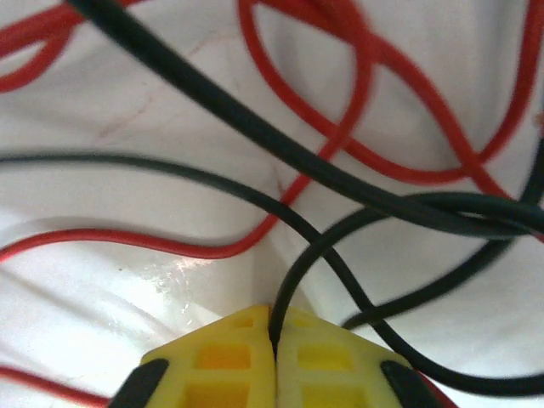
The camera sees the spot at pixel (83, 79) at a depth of 74 millimeters.
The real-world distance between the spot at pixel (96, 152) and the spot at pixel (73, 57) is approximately 21 millimeters.
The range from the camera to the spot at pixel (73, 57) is 72 millimeters.
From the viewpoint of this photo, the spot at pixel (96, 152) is 80 millimeters away.
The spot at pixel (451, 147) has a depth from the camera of 70 millimeters.
